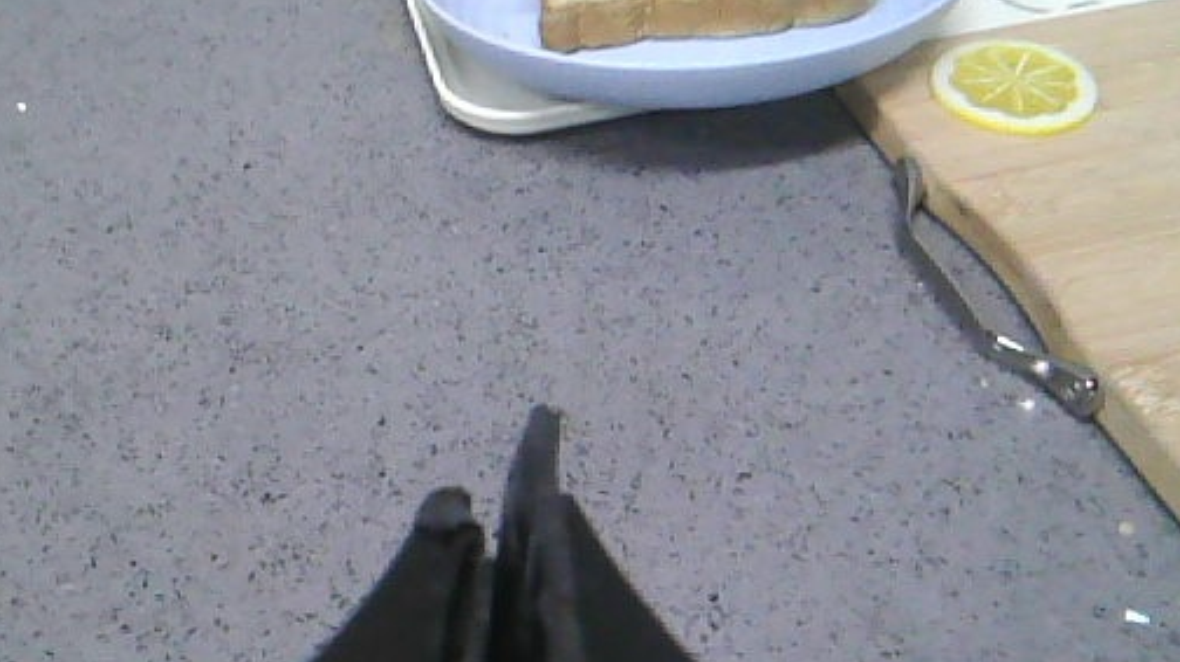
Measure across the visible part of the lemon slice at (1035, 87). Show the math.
True span ≈ 5.7 cm
Edges: (932, 87), (1094, 87)
Span in the image = 1094 − 932 = 162 px
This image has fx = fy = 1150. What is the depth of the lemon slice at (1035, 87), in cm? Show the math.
Depth = focal length × true span ÷ span in the image = 1150 × 5.7 ÷ 162 = 40.5 cm
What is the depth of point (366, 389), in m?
0.358
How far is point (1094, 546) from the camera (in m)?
0.302
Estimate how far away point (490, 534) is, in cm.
31.5
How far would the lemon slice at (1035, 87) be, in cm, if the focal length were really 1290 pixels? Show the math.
Depth = focal length × true span ÷ span in the image = 1290 × 5.7 ÷ 162 = 45.4 cm
